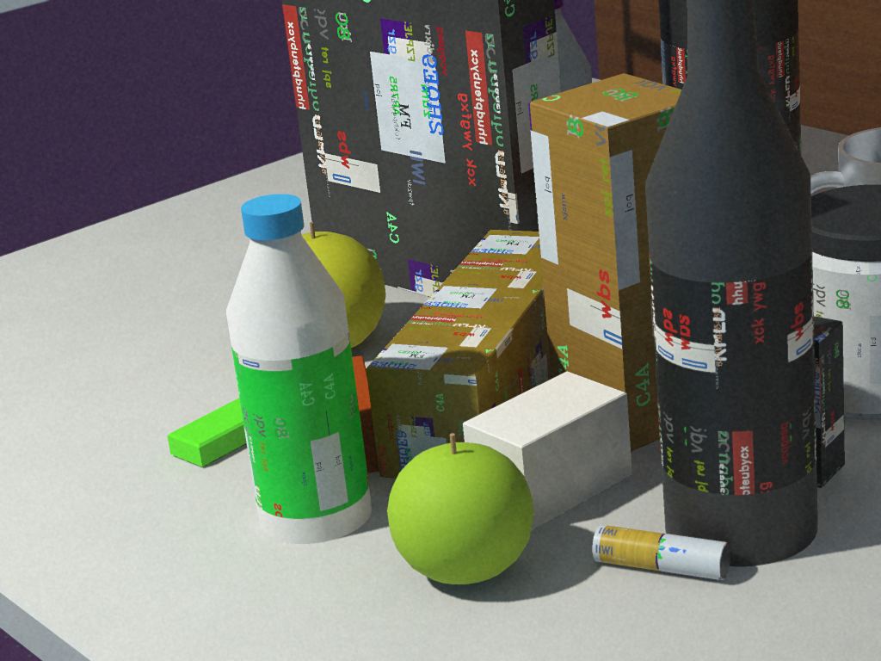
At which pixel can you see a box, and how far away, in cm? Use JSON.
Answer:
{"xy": [462, 350], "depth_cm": 101.5}

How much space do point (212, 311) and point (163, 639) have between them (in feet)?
1.318

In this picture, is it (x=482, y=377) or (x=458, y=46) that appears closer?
(x=482, y=377)

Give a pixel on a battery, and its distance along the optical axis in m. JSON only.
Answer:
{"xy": [662, 552], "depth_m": 0.908}

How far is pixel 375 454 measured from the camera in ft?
3.400

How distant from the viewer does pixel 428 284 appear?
1.257 m

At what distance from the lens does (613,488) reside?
99.8cm

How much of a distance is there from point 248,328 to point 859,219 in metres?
0.338

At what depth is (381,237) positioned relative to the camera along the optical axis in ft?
4.172

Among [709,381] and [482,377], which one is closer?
[709,381]

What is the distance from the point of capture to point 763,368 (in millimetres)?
873

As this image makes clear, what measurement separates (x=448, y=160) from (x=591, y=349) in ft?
0.720

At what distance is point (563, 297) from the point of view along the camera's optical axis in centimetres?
104.0

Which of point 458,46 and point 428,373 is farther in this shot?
point 458,46

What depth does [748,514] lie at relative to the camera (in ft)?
2.963

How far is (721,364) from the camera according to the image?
0.872 metres

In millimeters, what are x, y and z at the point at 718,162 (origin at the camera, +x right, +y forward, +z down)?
(124, 840, -75)

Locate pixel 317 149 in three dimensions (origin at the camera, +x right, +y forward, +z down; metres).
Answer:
(-0.084, 1.284, -0.123)

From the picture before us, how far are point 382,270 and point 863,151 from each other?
328 mm
